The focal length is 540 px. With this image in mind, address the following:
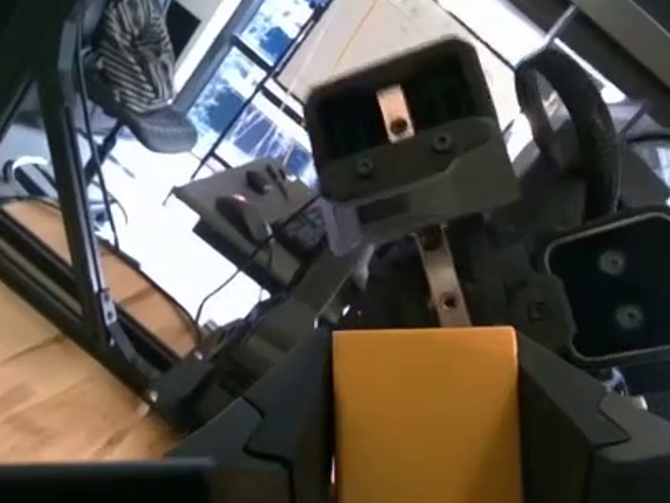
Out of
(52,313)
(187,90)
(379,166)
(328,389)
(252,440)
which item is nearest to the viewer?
(252,440)

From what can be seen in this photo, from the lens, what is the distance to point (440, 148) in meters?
0.165

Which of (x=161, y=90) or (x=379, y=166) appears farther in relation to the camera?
(x=161, y=90)

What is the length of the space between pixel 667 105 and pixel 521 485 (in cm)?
363.2

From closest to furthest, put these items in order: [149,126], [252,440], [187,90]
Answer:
[252,440] → [149,126] → [187,90]

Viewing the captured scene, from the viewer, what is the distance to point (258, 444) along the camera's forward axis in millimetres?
63

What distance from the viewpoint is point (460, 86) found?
0.173 meters

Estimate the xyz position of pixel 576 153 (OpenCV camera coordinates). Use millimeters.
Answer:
(81, -33, 177)

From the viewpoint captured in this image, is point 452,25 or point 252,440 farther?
point 452,25

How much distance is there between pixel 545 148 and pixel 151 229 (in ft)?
2.497

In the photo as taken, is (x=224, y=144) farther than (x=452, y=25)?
Yes

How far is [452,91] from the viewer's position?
173mm

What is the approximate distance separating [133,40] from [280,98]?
145.8 centimetres

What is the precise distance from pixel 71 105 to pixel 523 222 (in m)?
0.494

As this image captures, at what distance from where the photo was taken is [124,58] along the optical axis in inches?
72.92

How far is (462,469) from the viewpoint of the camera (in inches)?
3.26

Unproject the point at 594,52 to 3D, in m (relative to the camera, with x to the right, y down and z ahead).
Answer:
(1.542, -1.183, 3.129)

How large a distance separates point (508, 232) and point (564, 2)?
11.537 ft

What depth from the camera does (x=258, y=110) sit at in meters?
3.329

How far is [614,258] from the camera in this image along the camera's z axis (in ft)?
0.587

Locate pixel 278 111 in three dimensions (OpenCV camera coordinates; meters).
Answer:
(-0.337, -0.847, 3.297)

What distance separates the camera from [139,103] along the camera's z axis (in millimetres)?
1922

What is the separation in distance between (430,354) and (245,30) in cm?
357.5
